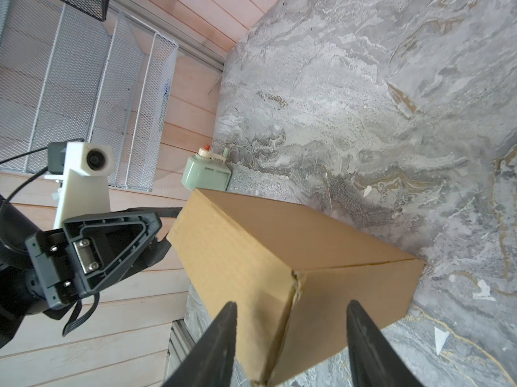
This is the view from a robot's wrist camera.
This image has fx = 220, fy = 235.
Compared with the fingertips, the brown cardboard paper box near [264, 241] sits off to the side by 0.5 in left.
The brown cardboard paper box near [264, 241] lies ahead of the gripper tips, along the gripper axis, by 1.1 in.
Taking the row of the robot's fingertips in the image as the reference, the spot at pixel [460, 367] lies below it.
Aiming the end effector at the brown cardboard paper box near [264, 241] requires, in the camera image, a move up.
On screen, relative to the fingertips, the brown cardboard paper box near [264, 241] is higher.
